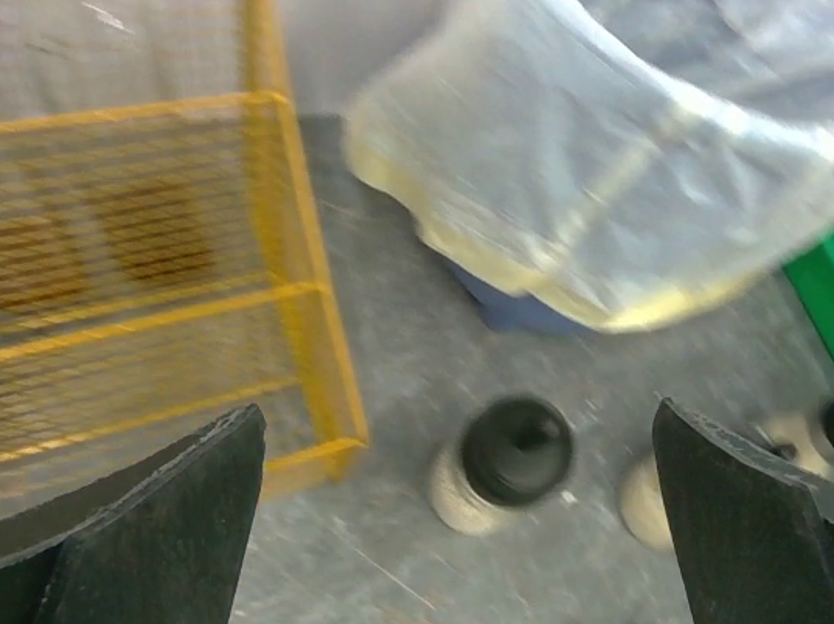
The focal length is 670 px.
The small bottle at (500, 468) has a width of 2.1 inches.
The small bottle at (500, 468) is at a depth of 14.0 inches.
